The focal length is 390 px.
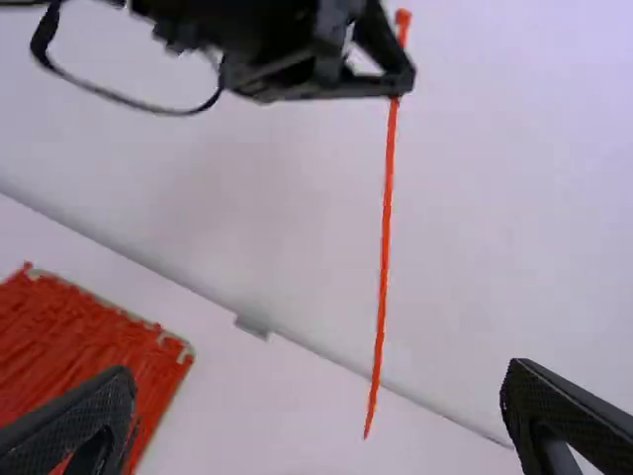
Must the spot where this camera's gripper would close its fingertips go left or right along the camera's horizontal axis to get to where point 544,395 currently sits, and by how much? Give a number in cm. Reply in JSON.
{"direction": "right", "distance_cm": 4.5}

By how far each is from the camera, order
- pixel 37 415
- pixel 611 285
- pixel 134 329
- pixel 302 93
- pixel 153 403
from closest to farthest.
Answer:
1. pixel 37 415
2. pixel 302 93
3. pixel 153 403
4. pixel 134 329
5. pixel 611 285

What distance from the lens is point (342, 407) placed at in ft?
2.132

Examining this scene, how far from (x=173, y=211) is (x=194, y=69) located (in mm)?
225

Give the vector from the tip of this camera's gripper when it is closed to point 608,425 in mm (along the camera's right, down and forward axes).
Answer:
(46, -5, -33)

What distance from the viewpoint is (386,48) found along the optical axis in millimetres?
218

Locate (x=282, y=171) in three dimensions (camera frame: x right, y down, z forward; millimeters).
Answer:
(-55, -109, 605)

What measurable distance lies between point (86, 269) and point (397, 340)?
0.542 m

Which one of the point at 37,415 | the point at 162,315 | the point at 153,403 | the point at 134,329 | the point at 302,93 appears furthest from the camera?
the point at 162,315

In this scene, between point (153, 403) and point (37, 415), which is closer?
point (37, 415)

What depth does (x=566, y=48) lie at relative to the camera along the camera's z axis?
51.7cm

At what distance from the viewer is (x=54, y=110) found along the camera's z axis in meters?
0.585

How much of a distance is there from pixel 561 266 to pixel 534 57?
33.9cm

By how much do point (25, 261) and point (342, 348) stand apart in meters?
0.529

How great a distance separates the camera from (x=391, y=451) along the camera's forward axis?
626 millimetres

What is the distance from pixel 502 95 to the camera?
54.5cm

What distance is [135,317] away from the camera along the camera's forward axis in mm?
562

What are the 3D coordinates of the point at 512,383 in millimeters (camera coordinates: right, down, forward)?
(46, 33, 91)

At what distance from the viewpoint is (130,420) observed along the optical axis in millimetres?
94

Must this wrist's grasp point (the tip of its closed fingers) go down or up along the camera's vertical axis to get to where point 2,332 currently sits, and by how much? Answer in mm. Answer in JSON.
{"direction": "down", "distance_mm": 68}

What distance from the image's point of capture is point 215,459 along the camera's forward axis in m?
0.467

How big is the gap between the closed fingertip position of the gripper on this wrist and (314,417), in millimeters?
558

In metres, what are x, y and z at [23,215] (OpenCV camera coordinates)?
(-0.468, -0.043, 0.609)

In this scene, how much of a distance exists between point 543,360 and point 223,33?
0.802m

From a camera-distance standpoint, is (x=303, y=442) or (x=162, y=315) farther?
(x=162, y=315)

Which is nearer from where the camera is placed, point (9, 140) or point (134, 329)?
point (134, 329)

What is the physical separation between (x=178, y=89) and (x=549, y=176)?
572 mm
